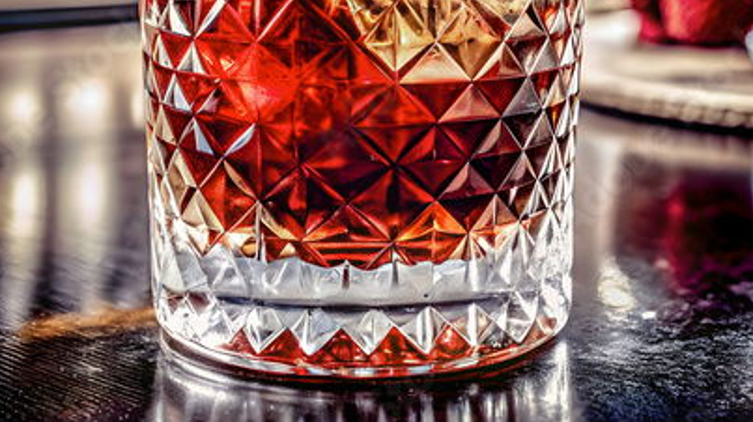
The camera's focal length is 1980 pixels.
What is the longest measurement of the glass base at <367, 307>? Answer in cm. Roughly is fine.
7 centimeters.
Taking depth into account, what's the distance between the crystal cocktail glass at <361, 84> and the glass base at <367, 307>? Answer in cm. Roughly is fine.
4 centimeters.
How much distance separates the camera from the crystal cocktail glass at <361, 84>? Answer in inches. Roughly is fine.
13 inches.
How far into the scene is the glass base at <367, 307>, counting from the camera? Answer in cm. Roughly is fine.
33 centimeters.
